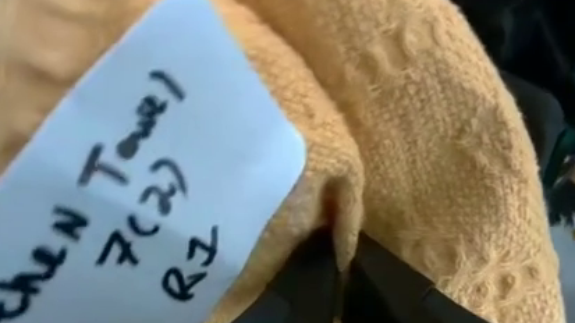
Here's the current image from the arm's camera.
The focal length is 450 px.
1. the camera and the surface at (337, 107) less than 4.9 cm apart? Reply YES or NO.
NO
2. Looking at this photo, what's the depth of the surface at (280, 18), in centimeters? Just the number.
10.4
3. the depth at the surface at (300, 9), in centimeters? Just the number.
10.3
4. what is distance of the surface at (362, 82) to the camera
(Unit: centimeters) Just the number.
10.7
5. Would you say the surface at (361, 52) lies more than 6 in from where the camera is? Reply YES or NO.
NO
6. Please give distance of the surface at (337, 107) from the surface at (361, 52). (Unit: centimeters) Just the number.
1.4
